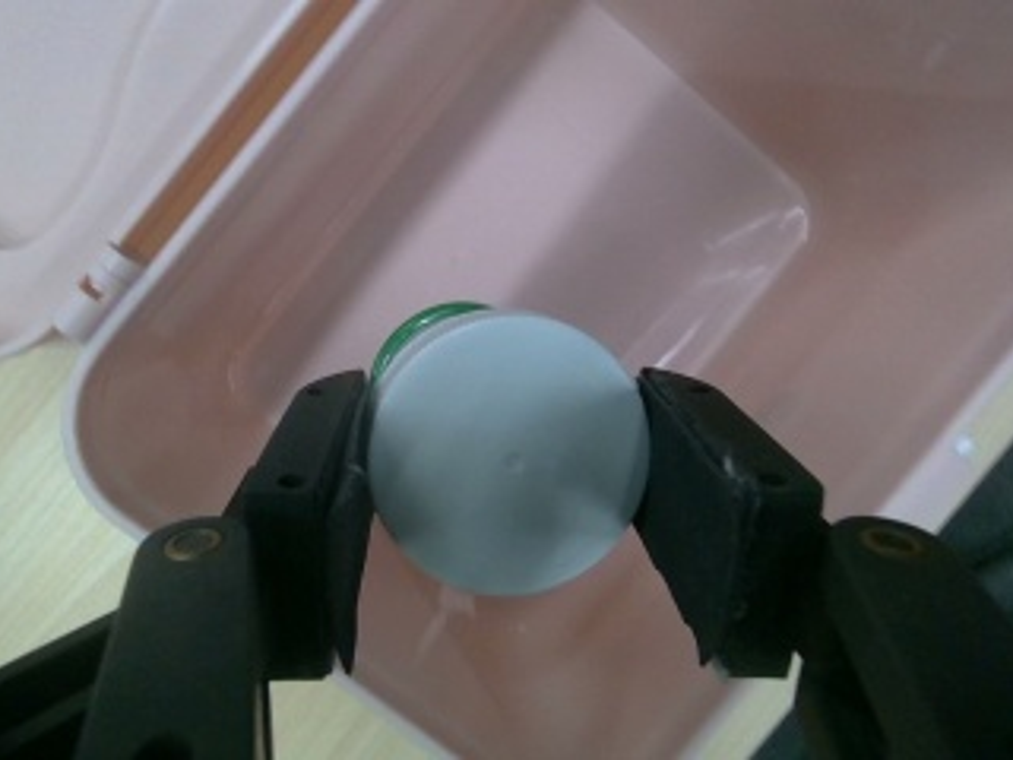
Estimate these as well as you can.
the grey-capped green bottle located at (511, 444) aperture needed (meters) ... 0.039
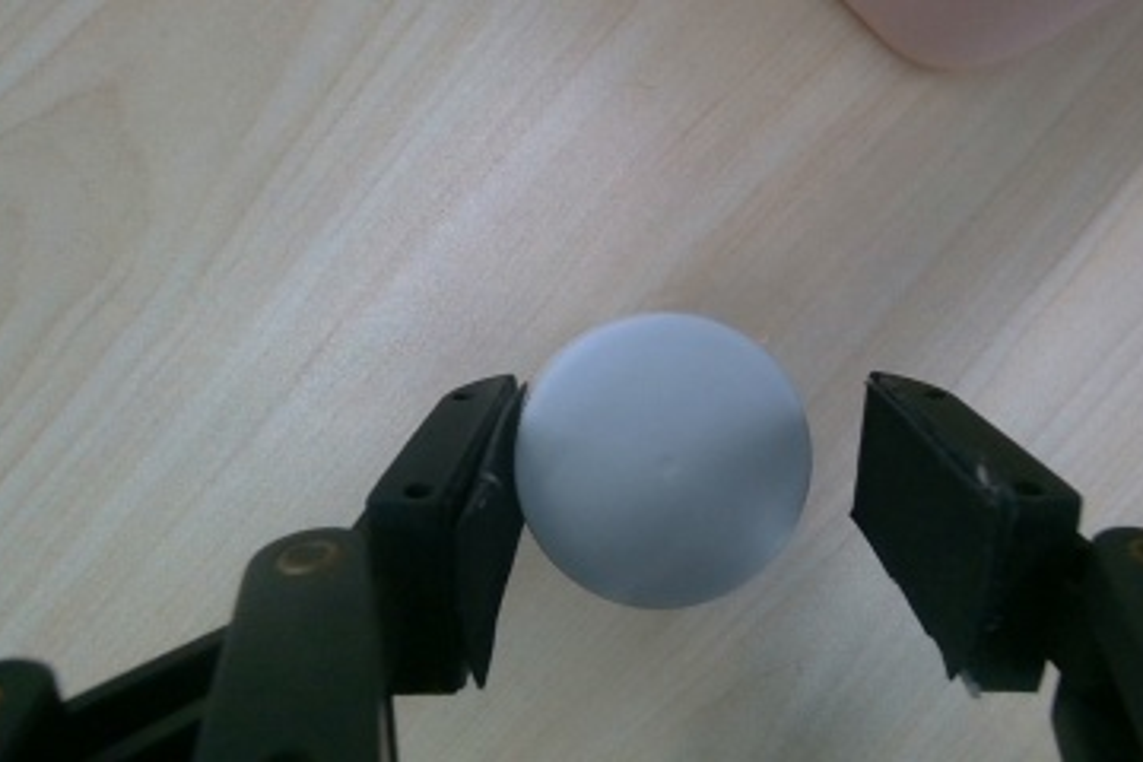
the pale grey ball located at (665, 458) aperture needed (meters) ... 0.040
